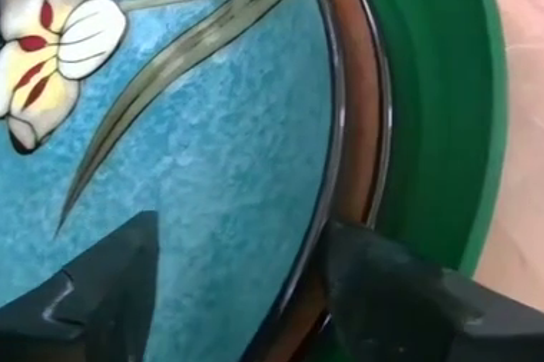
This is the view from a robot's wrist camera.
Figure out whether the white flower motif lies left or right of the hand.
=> left
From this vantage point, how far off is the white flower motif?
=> 18.4 cm
